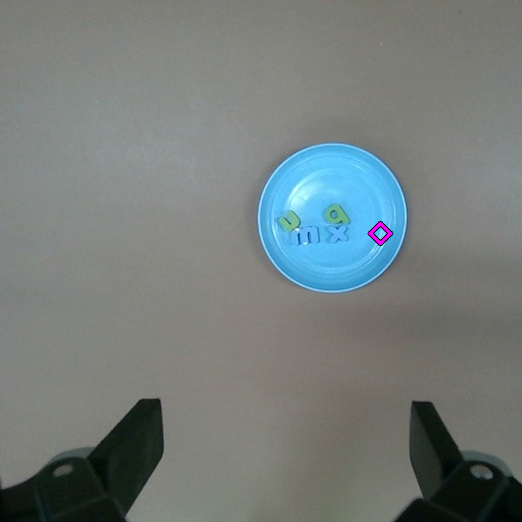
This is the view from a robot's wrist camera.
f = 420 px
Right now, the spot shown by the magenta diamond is 44.4 centimetres from the gripper tips.
